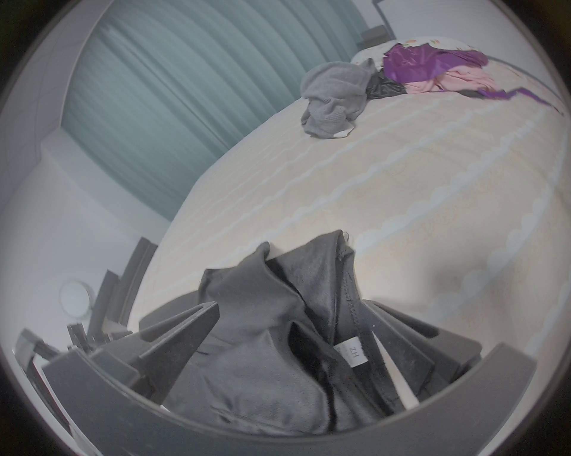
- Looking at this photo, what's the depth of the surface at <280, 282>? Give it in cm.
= 13.4
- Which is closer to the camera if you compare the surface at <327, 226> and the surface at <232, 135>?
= surface at <327, 226>
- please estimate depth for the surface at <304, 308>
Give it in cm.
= 11.4
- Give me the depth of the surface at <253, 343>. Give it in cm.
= 12.4
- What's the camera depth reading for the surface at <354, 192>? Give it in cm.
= 16.6
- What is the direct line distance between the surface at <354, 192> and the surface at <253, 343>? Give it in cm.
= 19.1
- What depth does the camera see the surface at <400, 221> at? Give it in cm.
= 11.8
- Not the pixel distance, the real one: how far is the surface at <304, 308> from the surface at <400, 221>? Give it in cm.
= 11.3
